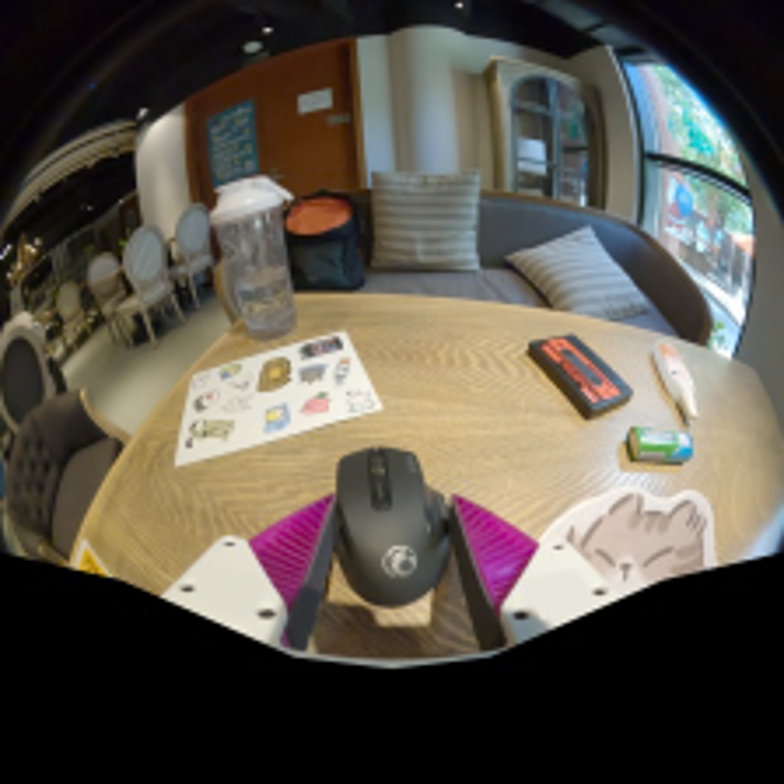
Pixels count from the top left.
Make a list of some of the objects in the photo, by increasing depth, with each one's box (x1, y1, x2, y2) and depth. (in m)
- black red cassette tape: [528, 336, 634, 420]; 0.273 m
- clear plastic shaker bottle: [210, 175, 298, 340]; 0.279 m
- white sticker sheet: [175, 332, 382, 466]; 0.322 m
- striped pillow: [508, 228, 648, 322]; 0.900 m
- black bag: [284, 189, 364, 290]; 1.001 m
- striped pillow: [371, 172, 480, 270]; 1.055 m
- white chair: [172, 203, 214, 308]; 2.203 m

